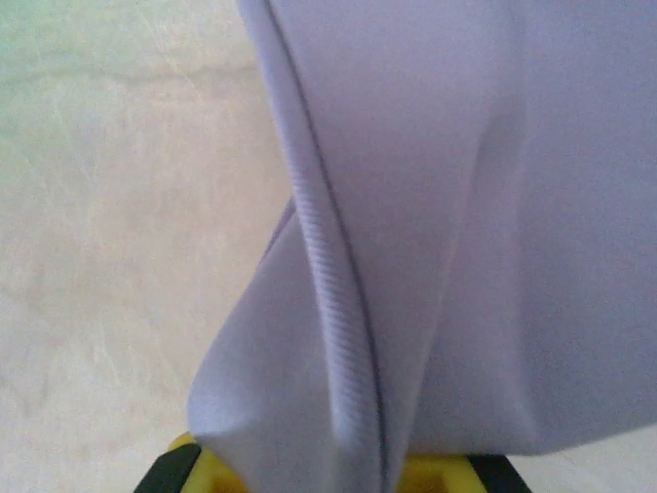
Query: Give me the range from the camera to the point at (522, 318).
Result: 4.3 inches
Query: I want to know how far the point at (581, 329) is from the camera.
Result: 4.1 inches
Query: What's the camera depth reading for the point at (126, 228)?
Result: 5.9 inches
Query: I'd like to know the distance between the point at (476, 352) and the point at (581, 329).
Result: 1.3 inches
